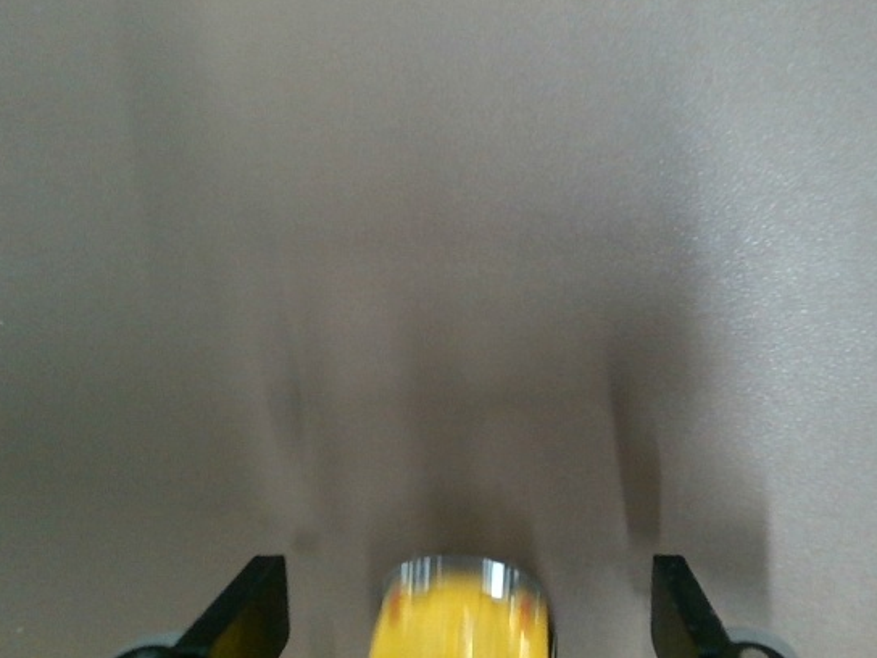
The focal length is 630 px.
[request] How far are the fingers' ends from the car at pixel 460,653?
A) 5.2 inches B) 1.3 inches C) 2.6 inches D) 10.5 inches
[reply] B) 1.3 inches
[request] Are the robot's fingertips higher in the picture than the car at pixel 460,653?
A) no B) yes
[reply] B) yes
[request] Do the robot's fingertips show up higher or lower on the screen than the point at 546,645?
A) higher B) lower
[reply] A) higher
